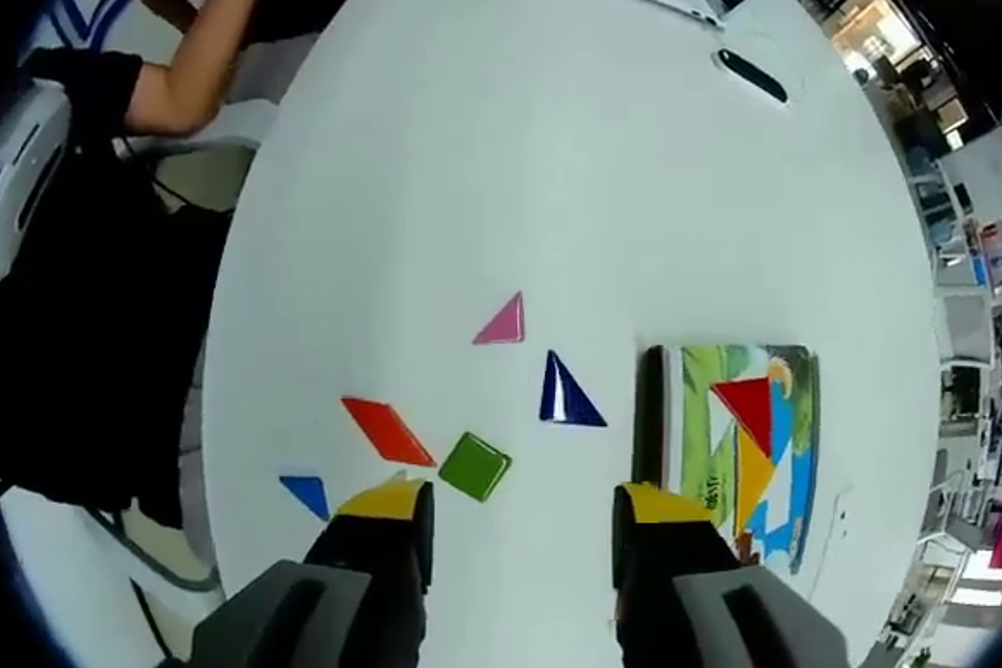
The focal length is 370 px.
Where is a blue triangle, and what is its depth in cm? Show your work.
Pixel: (561, 389)
Endpoints: (540, 415), (579, 387)
Span in pixels = sqrt((579 - 540)^2 + (415 - 387)^2) = 48 px
True span: about 2.9 cm
Depth = focal length * true span / span in pixels = 370 * 2.9 / 48 = 22.4 cm
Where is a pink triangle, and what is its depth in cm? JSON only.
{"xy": [507, 325], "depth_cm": 21.2}
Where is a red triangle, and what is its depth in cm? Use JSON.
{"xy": [745, 397], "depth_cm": 21.3}
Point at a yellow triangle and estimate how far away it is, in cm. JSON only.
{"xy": [756, 470], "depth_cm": 20.4}
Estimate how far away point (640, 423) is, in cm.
21.7
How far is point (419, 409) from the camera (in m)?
0.193
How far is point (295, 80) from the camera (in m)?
0.212
